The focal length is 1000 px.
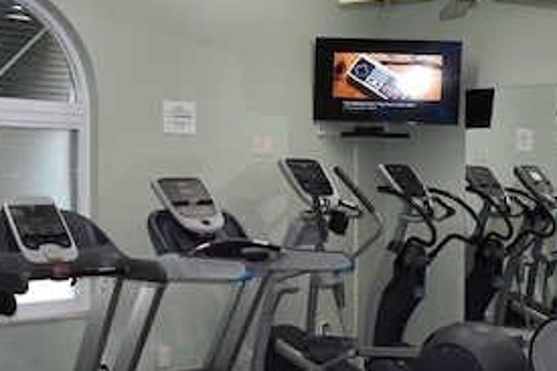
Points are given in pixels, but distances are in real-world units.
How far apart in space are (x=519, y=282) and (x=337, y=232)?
5.50ft

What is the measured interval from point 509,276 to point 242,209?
1979 millimetres

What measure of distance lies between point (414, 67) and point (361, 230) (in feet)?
4.43

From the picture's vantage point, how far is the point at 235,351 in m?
5.84

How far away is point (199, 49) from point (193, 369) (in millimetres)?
2067

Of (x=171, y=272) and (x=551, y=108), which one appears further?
(x=551, y=108)

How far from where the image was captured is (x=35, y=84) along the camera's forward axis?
5.96 metres

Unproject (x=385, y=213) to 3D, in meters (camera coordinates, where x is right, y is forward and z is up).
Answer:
(0.83, 7.75, -0.22)

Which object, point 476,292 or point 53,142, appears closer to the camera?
point 53,142

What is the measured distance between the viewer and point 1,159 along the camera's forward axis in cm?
585

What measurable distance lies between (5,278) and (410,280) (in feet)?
10.4

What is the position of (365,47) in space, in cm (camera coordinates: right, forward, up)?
(62, 707, 97)

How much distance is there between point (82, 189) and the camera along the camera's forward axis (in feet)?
20.0

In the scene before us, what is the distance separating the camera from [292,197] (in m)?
7.17

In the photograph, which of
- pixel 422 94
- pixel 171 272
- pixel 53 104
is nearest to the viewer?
pixel 171 272

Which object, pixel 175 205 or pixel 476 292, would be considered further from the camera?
pixel 476 292

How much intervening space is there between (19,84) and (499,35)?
334 cm

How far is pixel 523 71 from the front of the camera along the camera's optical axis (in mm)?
6966

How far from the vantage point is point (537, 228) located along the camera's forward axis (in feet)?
22.8

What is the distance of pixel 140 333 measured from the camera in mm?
5140

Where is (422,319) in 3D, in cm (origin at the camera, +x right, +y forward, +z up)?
(109, 758, -102)

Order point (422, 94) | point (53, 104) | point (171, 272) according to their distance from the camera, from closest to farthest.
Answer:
point (171, 272), point (53, 104), point (422, 94)

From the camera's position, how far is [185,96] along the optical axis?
256 inches
